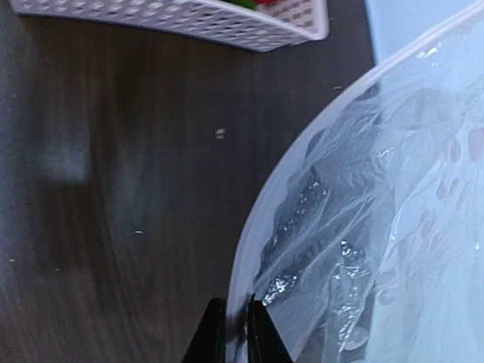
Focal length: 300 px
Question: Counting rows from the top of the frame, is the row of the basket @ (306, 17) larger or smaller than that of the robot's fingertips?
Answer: smaller

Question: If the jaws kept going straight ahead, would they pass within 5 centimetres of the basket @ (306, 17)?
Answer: no

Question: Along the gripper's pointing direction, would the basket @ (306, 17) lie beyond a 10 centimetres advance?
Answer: yes

